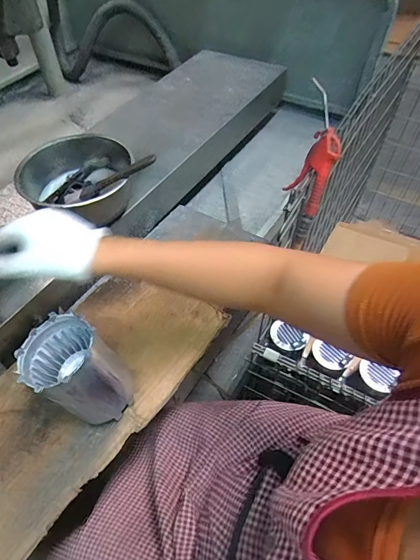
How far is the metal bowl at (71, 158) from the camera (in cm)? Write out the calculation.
Edge pixels: (13, 182), (131, 182)
True size ≈ 20.2 cm
Size in the image = 131 - 13 = 118 px
Focal length ≈ 370 px
Distance from the camera = focal length · true size / size in the image = 370 · 20.2 / 118 = 63.3 cm
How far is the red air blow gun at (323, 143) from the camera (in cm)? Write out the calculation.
Edge pixels: (315, 77), (285, 191)
True size ≈ 19.8 cm
Size in the image = √((315 - 285)² + (191 - 77)²) = 118 px
Distance from the camera = focal length · true size / size in the image = 370 · 19.8 / 118 = 62.1 cm
